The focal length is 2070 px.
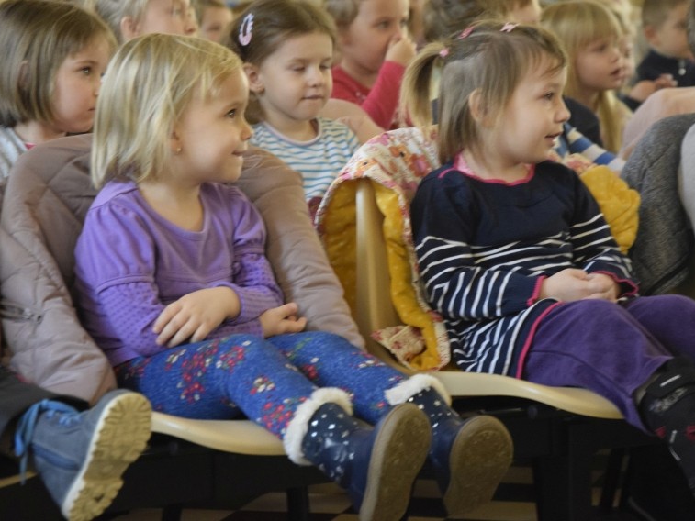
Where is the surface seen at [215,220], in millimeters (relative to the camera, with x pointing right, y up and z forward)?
(-234, 71, 3673)

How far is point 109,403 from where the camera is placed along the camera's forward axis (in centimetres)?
268

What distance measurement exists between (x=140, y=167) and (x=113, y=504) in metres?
0.72

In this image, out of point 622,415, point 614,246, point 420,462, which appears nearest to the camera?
point 420,462

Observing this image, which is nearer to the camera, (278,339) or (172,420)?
(172,420)

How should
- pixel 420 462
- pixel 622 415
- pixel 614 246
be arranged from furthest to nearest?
pixel 614 246, pixel 622 415, pixel 420 462

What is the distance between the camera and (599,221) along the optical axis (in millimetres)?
4144

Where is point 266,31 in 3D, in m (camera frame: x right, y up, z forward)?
(-0.19, 0.53, 4.82)

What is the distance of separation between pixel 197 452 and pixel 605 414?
0.73 metres

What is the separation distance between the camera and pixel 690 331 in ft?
12.0

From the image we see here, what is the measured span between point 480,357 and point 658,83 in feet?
12.3

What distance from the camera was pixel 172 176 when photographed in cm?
357

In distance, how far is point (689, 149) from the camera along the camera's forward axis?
14.1ft

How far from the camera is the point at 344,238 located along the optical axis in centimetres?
410

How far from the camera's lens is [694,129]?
4354 millimetres

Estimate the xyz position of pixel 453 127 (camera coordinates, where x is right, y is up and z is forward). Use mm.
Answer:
(210, 264, 4111)

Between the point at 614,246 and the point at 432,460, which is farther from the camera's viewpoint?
the point at 614,246

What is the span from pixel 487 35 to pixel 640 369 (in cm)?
96

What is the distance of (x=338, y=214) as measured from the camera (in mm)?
4047

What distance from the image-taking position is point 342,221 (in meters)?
4.06

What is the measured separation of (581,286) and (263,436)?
95 centimetres

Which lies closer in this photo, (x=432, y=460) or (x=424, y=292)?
(x=432, y=460)

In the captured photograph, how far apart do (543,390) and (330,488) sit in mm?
1600
